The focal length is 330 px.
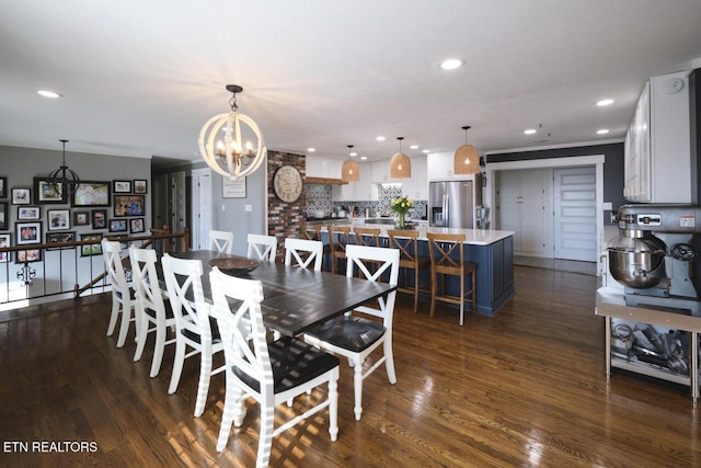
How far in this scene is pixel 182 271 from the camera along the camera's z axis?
1.93 metres

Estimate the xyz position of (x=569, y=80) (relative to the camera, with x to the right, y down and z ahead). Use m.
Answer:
(1.78, -1.25, 2.71)

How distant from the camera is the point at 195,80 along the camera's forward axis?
2623 mm

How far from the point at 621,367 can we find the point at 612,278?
0.71 metres

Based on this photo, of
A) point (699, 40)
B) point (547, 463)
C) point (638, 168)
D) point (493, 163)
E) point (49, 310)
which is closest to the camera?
point (547, 463)

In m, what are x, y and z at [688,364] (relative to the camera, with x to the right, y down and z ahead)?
(2.21, 0.85, 2.18)

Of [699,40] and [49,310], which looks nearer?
[699,40]

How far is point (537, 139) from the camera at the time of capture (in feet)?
17.3

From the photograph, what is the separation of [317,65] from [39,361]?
10.3ft

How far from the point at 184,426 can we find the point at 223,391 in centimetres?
38

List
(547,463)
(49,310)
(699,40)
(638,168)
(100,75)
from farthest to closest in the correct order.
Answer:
(49,310) > (638,168) > (100,75) > (699,40) > (547,463)

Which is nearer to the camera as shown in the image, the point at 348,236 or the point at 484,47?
the point at 484,47

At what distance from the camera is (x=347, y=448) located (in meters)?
1.71

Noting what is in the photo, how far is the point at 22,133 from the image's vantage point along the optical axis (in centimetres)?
455

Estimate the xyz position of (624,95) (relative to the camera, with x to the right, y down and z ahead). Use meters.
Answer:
(2.57, -1.29, 3.13)

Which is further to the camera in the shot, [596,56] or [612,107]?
[612,107]

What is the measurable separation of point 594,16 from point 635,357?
7.30 feet

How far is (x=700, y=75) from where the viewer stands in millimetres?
2311

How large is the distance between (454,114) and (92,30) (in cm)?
317

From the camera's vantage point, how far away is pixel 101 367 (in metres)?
2.55

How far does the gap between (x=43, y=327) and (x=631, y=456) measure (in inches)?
188

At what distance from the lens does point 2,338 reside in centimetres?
308

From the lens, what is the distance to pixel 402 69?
2.45 metres
